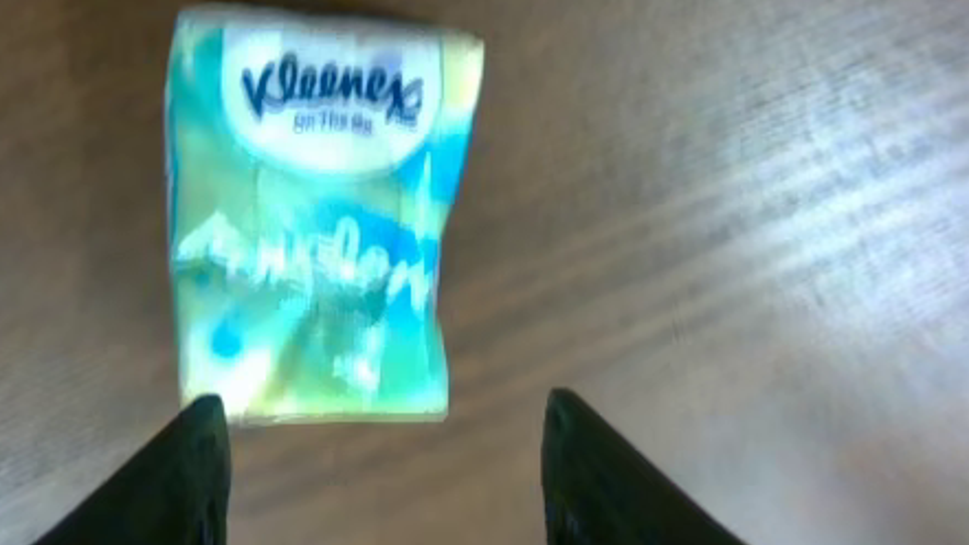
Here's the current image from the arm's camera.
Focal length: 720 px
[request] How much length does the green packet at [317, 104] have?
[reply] 7.3 cm
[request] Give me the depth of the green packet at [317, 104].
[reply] 11.6 cm
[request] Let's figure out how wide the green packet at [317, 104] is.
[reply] 4.7 cm
